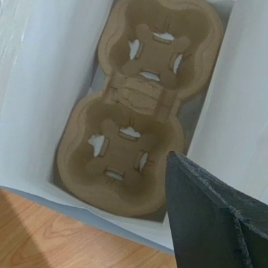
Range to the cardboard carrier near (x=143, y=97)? ~39.2 centimeters
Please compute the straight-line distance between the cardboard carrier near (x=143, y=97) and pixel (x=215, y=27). ~9.4 centimeters
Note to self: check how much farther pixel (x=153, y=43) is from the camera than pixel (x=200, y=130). ~5.9 centimeters
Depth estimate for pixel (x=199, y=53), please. ~40.0 centimeters
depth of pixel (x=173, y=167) ~13.8 centimeters
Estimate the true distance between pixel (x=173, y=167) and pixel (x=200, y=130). ~24.6 centimeters
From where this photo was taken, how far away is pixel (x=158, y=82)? ~42.8 centimeters
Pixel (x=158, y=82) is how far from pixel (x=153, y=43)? ~4.4 centimeters
